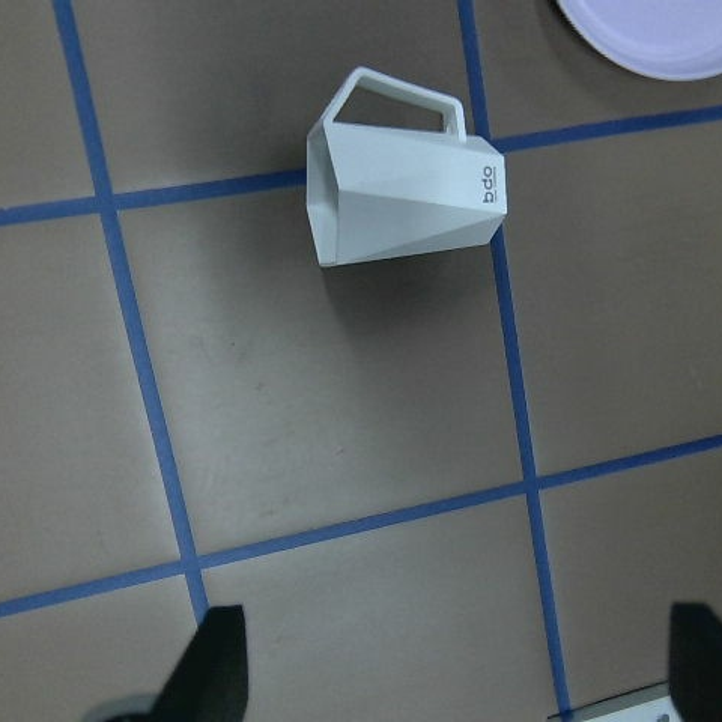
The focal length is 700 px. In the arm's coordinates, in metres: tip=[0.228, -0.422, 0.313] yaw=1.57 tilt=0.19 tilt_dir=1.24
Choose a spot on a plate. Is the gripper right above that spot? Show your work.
Plate: at (662, 38)
Where the gripper would land: (342, 374)
Error right in the picture ≈ 0.218 m
Error up in the picture ≈ 0.220 m
Picture right, in the arm's axes = (cos(yaw), sin(yaw)) = (cos(1.57), sin(1.57)) = (0.001, 1.000)
Picture up, in the arm's axes = (-sin(yaw), cos(yaw)) = (-1.000, 0.001)
Move = error right · picture right + error up · picture up = 0.218 · (0.001, 1.000) + 0.220 · (-1.000, 0.001) = (-0.220, 0.218) m
Target = tip + move = (0.228, -0.422) + (-0.220, 0.218) = (0.008, -0.204) m
Distance to move = √((-0.220)² + 0.218²) = 0.310 m
Lined up (within 0.02 m)? 0.310 ≥ 0.02, so no
